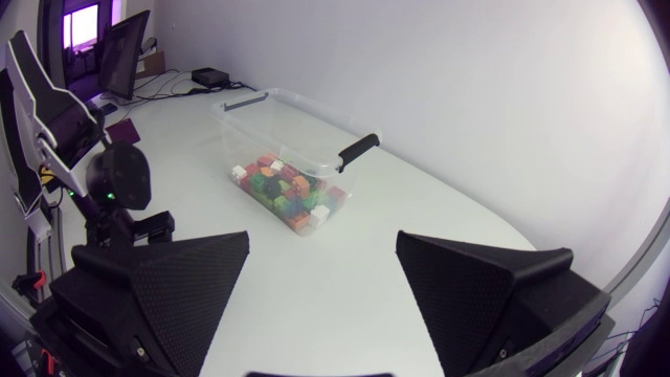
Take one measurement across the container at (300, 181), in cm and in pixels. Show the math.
Real size ≈ 23.2 cm
Edge pixels: (254, 197), (313, 100)
Apparent size = √((313 - 254)² + (197 - 100)²) = 114 px
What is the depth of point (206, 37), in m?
1.124
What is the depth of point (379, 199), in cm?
53.9
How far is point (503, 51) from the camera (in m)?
0.402
